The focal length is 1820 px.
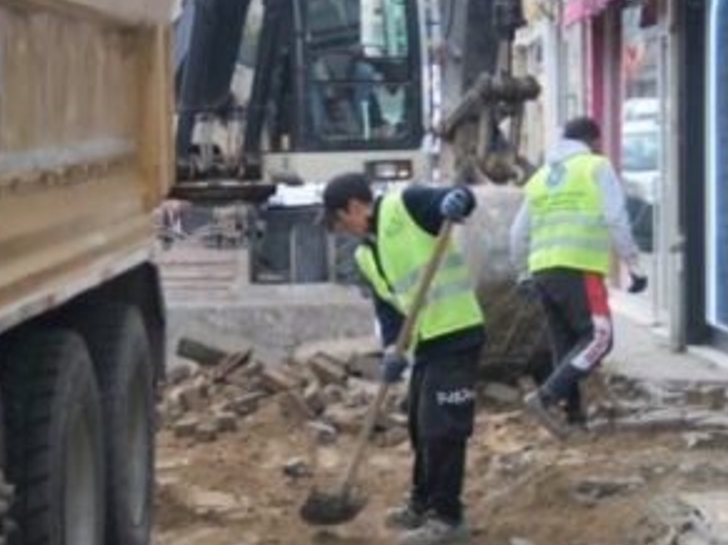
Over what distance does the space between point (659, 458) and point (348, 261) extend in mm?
7301

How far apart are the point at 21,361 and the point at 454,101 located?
6117 mm

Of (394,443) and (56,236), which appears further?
(394,443)

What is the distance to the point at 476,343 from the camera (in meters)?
7.98

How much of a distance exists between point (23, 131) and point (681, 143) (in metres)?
8.54

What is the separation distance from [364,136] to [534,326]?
5878 mm

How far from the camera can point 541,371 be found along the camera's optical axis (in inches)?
449

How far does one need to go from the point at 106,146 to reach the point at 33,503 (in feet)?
5.72

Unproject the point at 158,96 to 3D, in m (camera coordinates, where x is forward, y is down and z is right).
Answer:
(7.72, -0.75, -0.88)

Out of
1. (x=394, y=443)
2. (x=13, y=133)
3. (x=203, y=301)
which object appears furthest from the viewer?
(x=203, y=301)

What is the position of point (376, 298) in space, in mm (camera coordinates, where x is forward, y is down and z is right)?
(8317, 120, 57)

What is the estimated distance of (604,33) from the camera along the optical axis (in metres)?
18.6

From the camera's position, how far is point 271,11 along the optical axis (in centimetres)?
1616

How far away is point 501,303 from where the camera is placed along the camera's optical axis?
1118cm

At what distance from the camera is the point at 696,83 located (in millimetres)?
13291

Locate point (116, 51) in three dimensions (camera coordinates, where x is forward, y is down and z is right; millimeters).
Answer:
(7074, -867, -969)

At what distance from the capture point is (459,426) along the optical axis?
791cm

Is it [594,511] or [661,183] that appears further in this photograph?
[661,183]

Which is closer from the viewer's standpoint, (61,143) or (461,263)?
(61,143)

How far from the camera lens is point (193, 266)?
52.7 ft

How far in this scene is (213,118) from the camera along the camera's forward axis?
15.7 meters

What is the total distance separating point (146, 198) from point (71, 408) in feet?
6.15

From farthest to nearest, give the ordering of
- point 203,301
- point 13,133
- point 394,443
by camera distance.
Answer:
point 203,301 > point 394,443 > point 13,133
